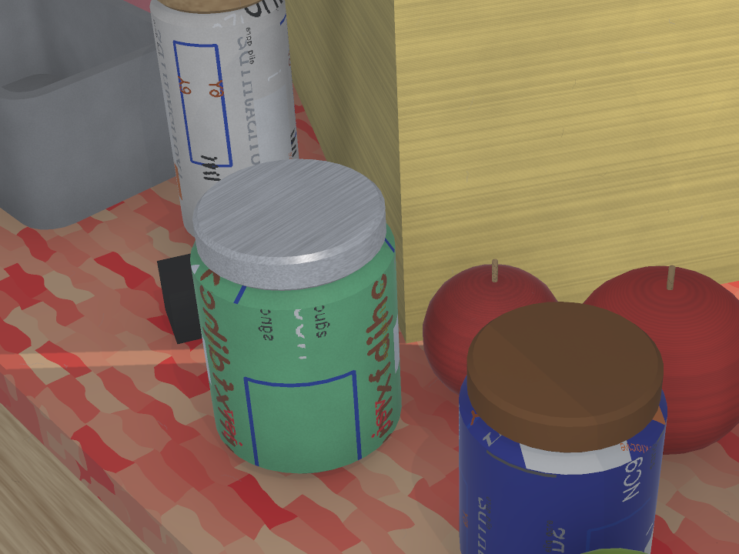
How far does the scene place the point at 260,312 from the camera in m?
0.47

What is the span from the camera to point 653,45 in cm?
52.8

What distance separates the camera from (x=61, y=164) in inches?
26.05

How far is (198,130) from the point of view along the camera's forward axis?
0.61m

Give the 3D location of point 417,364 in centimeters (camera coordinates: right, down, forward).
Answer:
(2.2, 4.0, 57.4)

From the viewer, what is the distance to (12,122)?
643mm

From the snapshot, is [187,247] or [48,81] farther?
[48,81]

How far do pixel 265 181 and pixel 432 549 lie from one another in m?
0.16

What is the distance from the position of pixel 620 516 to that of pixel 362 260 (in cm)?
13.1

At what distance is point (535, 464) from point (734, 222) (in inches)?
9.22

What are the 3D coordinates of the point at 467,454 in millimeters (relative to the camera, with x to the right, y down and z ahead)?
(34, 61, 433)

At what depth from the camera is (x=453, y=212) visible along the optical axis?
0.55 meters

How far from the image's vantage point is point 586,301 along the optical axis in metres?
0.51

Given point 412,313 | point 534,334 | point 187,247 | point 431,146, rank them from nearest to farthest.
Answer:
point 534,334, point 431,146, point 412,313, point 187,247

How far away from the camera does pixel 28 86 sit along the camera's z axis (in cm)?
81.4

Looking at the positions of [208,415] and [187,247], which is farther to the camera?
[187,247]

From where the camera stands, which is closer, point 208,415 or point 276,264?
point 276,264

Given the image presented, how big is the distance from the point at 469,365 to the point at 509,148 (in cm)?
14.5

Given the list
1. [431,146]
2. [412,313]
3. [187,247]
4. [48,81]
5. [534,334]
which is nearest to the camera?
[534,334]

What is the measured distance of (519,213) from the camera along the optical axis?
560mm

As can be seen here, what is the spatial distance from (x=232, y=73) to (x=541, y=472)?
269mm

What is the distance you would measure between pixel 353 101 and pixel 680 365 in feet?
0.72

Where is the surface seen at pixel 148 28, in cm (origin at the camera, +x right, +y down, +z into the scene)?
(-12.4, -13.9, 70.8)
